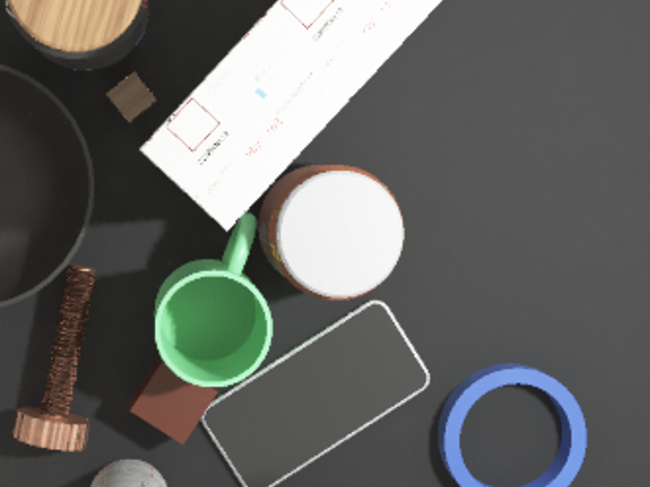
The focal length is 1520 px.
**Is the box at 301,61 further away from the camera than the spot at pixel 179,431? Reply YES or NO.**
NO

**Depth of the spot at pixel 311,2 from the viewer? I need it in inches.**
approximately 31.3 inches

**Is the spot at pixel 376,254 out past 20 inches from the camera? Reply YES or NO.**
YES

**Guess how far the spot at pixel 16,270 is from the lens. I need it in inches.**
approximately 38.1 inches

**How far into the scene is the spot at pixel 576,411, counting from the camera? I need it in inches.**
approximately 39.9 inches

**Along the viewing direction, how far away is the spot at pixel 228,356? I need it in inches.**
approximately 39.4 inches

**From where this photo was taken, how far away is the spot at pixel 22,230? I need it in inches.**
approximately 38.7 inches

